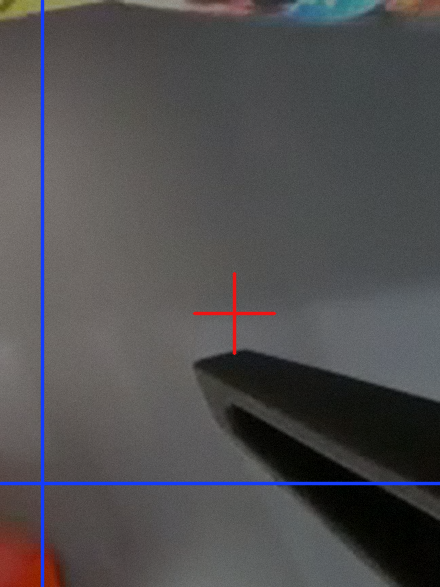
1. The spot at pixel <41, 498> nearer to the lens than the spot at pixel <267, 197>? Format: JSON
{"result": false}
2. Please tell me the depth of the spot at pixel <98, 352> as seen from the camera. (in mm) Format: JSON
{"result_mm": 316}
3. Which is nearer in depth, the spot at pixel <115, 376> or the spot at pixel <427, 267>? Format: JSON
{"result": "spot at pixel <427, 267>"}
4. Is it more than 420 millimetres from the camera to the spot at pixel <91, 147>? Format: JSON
{"result": false}
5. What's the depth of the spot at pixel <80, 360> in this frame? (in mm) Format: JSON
{"result_mm": 324}
